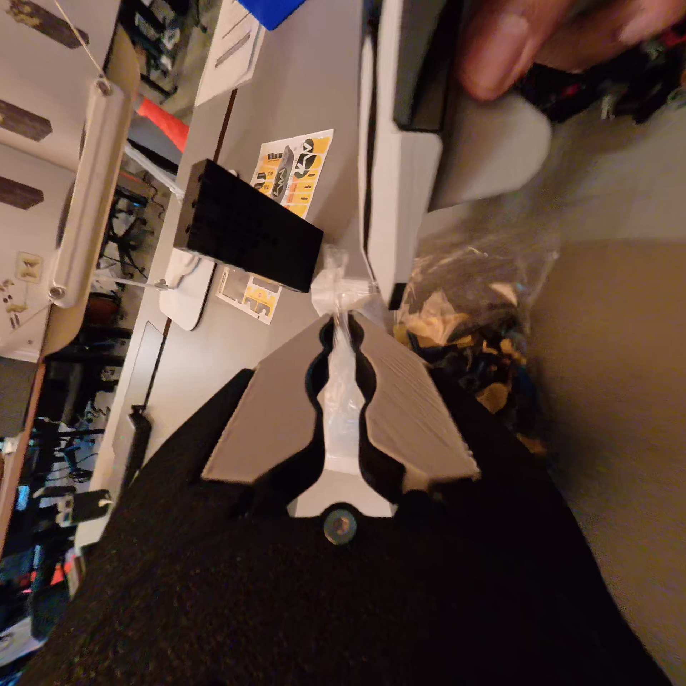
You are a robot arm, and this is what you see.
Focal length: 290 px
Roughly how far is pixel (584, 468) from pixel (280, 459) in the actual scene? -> 13.6 centimetres
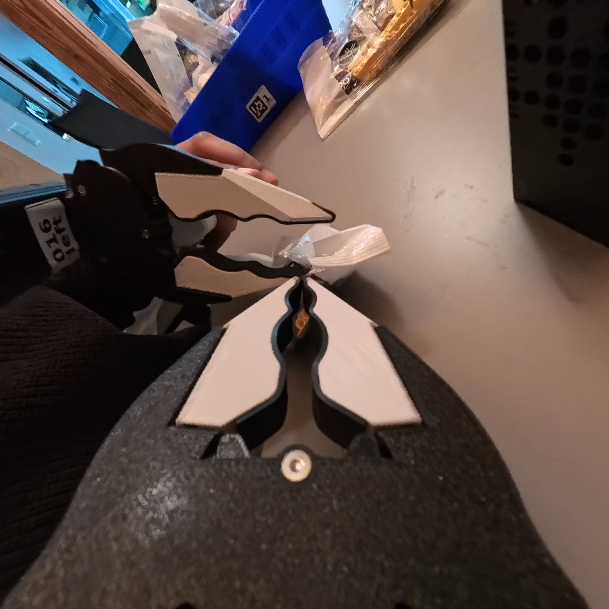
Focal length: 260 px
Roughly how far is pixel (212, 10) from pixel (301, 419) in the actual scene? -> 66.6 centimetres
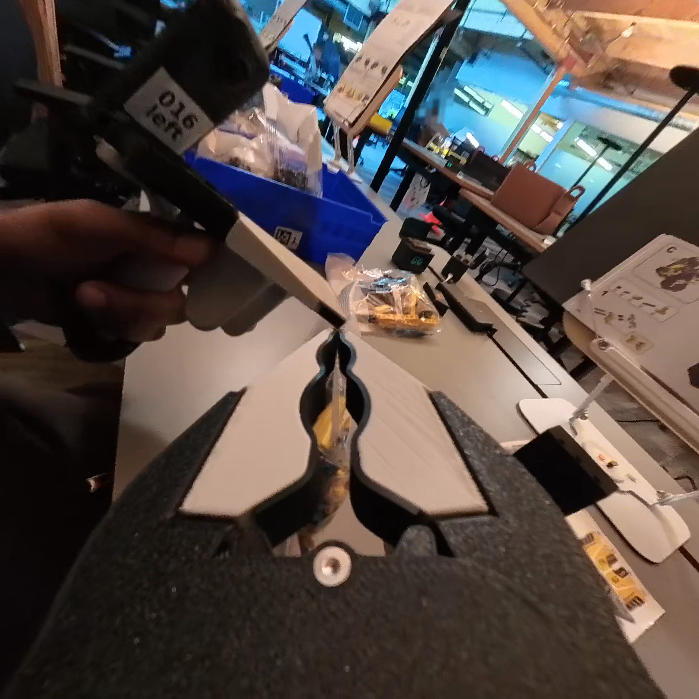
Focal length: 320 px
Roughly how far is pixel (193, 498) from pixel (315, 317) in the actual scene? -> 36.8 centimetres
